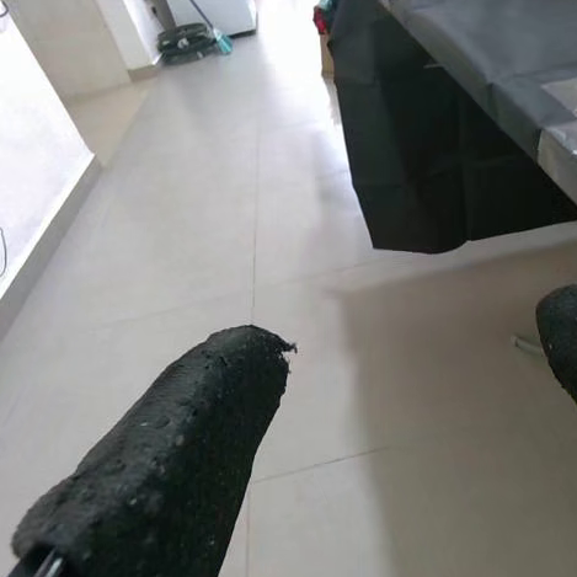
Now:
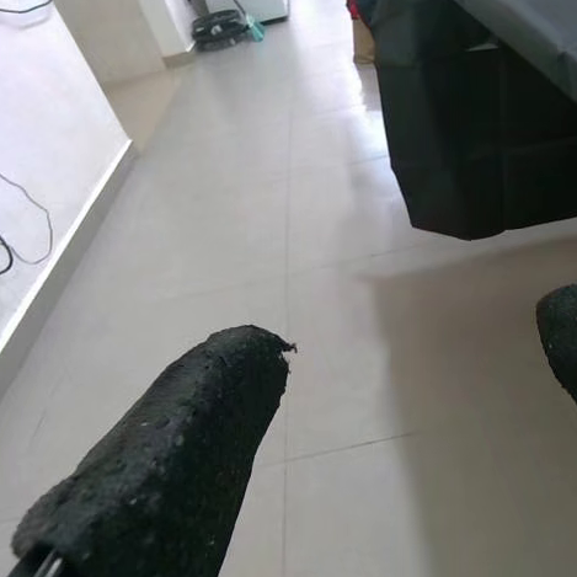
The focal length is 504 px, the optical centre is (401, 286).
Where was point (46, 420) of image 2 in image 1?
[0, 446]
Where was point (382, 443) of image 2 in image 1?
[350, 460]
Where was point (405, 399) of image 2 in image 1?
[372, 413]
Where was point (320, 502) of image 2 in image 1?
[286, 521]
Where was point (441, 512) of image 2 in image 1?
[407, 527]
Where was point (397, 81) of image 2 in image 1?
[356, 100]
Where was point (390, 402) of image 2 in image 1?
[357, 418]
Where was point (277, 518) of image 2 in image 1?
[242, 540]
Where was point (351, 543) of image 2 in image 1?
[317, 562]
